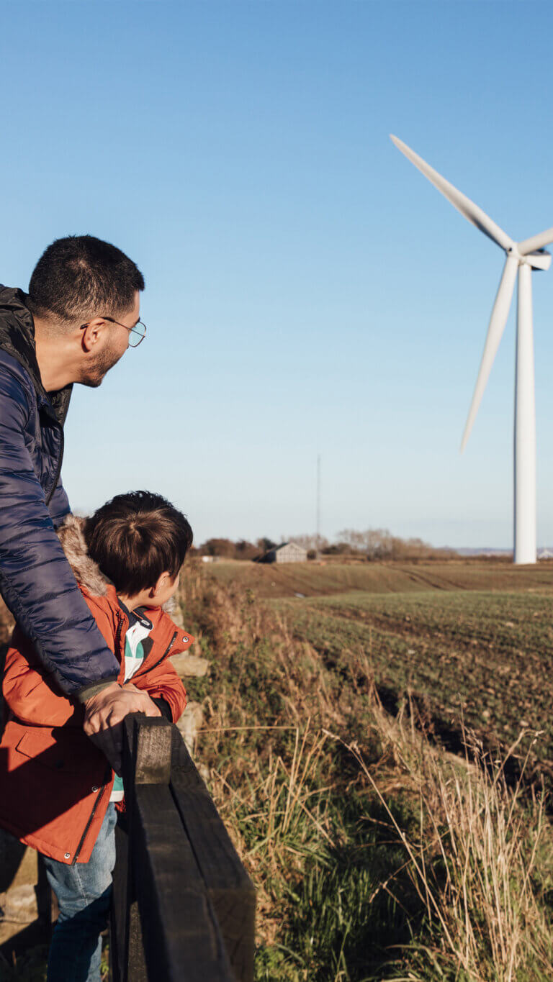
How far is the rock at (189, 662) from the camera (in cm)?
543.4
